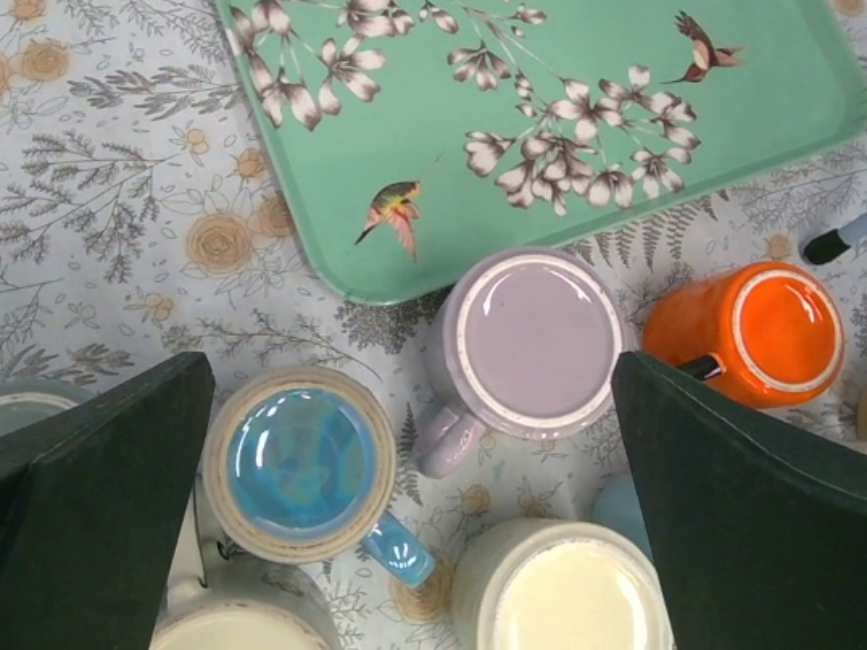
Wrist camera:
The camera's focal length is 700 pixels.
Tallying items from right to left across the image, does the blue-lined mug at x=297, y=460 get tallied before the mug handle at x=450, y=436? No.
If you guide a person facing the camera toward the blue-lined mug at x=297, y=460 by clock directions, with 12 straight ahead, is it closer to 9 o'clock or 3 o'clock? 3 o'clock.
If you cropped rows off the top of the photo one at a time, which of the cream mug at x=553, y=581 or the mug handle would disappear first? The mug handle.
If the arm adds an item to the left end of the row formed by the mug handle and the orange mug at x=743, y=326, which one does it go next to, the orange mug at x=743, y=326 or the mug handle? The mug handle.
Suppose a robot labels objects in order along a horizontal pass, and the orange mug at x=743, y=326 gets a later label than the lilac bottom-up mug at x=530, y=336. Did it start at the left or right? Left.
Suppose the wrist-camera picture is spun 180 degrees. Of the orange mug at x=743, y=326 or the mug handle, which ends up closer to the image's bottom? The orange mug.
